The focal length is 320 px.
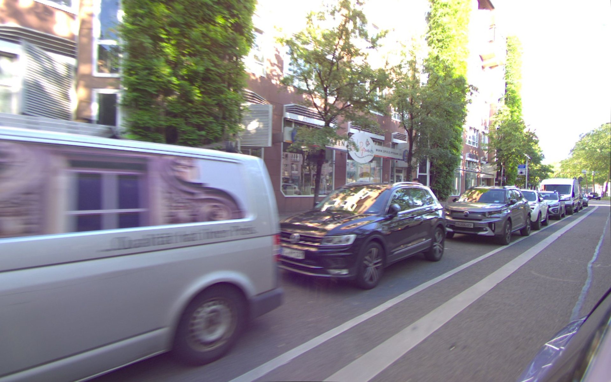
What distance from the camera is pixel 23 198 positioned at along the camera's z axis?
75.8 inches

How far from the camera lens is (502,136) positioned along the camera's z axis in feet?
109

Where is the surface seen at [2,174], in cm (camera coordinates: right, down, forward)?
(-179, -7, 189)

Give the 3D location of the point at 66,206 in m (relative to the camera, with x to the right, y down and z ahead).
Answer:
(-1.54, 0.12, 2.08)

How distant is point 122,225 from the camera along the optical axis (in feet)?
7.46

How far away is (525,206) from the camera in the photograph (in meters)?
10.2

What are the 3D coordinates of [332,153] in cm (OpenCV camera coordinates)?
(174, -183, 1771)

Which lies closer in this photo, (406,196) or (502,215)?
(406,196)

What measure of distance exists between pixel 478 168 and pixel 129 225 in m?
39.0

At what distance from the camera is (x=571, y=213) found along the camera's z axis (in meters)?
20.6

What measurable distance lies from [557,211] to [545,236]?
9.00m

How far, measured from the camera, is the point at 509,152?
30.9 meters

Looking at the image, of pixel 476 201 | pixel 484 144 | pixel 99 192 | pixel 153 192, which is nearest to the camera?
pixel 99 192

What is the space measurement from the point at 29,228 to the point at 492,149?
118 feet

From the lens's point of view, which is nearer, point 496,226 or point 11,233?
point 11,233

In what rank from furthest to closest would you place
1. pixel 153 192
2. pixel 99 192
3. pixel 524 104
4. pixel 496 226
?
pixel 524 104 > pixel 496 226 > pixel 153 192 > pixel 99 192

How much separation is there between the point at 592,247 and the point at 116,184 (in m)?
10.9

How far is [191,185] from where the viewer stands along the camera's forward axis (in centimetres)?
272

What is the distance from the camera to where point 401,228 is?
5.34 m

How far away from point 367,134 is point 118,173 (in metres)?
15.8

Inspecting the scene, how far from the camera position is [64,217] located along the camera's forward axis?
2.05m

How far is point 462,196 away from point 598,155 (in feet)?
287

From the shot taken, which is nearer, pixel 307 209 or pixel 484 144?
pixel 307 209
